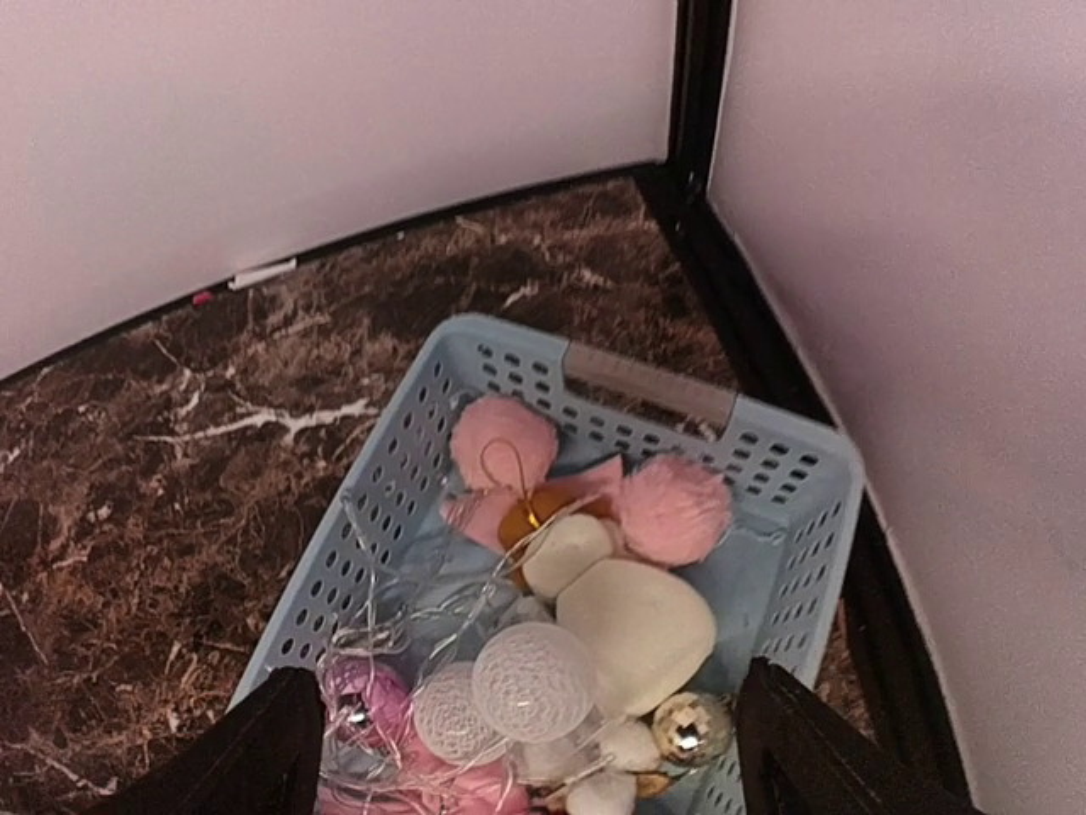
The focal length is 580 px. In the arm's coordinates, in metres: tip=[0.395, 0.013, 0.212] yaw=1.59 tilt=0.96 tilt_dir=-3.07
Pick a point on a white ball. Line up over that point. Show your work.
White ball: at (533, 680)
Where the gripper would land: (558, 706)
Offset right in the picture ≈ -0.010 m
Offset up in the picture ≈ 0.011 m
Picture right, in the arm's axes = (cos(yaw), sin(yaw)) = (cos(1.59), sin(1.59)) = (-0.019, 1.000)
Picture up, in the arm's axes = (-sin(yaw), cos(yaw)) = (-1.000, -0.019)
Move = offset right × picture right + offset up × picture up = -0.010 × (-0.019, 1.000) + 0.011 × (-1.000, -0.019) = (-0.011, -0.010) m
Target = tip + move = (0.395, 0.013) + (-0.011, -0.010) = (0.384, 0.003) m
Distance to move = √((-0.011)² + (-0.010)²) = 0.015 m
Lined up to begin with (within 0.02 m)? 0.015 < 0.02, so yes
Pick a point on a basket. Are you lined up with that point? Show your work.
Basket: at (771, 578)
Where the gripper would land: (558, 706)
Offset right in the picture ≈ 0.110 m
Offset up in the picture ≈ 0.058 m
Picture right, in the arm's axes = (cos(yaw), sin(yaw)) = (cos(1.59), sin(1.59)) = (-0.019, 1.000)
Picture up, in the arm's axes = (-sin(yaw), cos(yaw)) = (-1.000, -0.019)
Move = offset right × picture right + offset up × picture up = 0.110 × (-0.019, 1.000) + 0.058 × (-1.000, -0.019) = (-0.060, 0.109) m
Target = tip + move = (0.395, 0.013) + (-0.060, 0.109) = (0.335, 0.122) m
Distance to move = √((-0.060)² + 0.109²) = 0.124 m
Lined up (within 0.02 m)? 0.124 ≥ 0.02, so no
